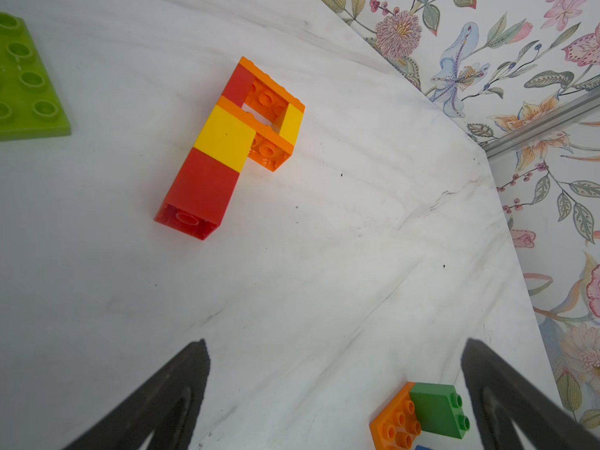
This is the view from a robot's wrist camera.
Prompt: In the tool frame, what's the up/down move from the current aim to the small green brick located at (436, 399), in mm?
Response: Down: 146 millimetres

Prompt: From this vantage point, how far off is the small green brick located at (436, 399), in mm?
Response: 221 millimetres

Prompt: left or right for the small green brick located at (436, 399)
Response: Right

